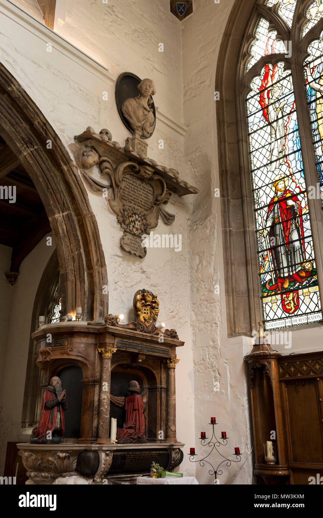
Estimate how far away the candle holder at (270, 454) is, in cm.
641.4
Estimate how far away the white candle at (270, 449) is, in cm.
641.4
